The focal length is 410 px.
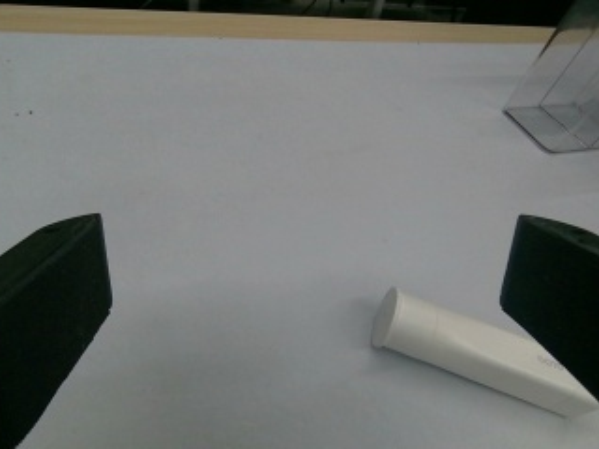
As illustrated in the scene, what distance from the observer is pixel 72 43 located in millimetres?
297

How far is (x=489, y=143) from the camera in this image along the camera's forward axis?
315 millimetres

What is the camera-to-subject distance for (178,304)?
17.8 cm

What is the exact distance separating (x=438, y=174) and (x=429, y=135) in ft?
0.14

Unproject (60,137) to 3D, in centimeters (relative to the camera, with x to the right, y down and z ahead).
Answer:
(-14.0, -5.1, 23.1)

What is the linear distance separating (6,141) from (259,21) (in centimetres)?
29.1

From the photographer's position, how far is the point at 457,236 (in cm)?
24.1

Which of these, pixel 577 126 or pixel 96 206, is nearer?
pixel 96 206

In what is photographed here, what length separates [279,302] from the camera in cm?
18.9

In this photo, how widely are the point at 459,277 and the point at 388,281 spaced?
4.1 centimetres

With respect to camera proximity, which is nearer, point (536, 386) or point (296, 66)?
point (536, 386)

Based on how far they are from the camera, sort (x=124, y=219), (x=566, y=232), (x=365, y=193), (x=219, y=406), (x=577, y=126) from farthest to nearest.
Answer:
(x=577, y=126) → (x=365, y=193) → (x=124, y=219) → (x=219, y=406) → (x=566, y=232)

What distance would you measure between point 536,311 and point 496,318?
0.13 metres

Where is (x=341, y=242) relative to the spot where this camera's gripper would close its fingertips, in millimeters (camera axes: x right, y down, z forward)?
(18, 8, 109)

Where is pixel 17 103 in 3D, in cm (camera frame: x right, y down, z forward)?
(-17.5, -7.5, 24.2)

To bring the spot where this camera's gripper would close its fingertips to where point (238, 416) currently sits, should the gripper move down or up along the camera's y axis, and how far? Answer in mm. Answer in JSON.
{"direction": "down", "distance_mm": 71}

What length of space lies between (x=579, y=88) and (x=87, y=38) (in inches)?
14.71

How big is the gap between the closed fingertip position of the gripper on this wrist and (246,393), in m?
0.08

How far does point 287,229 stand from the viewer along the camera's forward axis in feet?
0.72

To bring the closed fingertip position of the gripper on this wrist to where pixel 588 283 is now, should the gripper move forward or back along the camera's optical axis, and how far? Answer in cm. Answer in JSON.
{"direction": "back", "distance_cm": 3.6}

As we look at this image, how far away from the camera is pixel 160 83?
0.28 metres

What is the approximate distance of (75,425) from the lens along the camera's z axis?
140 millimetres

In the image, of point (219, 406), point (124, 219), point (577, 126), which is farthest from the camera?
point (577, 126)

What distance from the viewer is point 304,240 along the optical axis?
217mm

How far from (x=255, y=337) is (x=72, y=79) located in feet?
0.73

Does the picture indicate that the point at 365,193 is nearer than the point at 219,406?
No

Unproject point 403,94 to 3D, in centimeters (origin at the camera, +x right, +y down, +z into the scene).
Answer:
(8.5, -10.7, 33.8)
